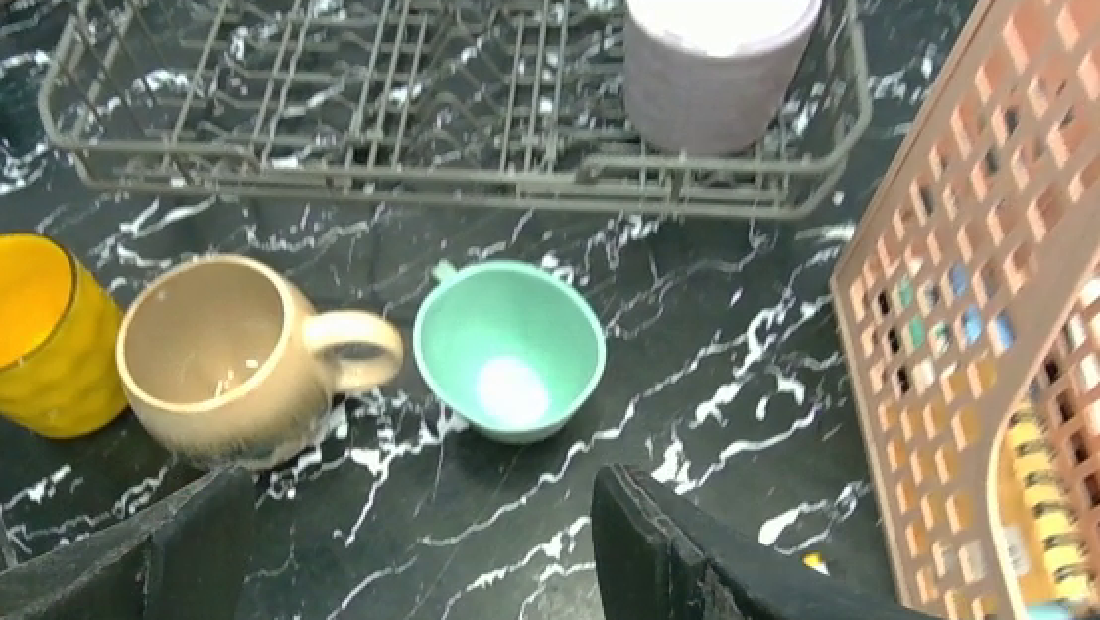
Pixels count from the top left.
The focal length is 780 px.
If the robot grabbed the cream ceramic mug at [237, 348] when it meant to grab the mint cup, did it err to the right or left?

left

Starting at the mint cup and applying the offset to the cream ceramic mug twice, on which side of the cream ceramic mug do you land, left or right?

left

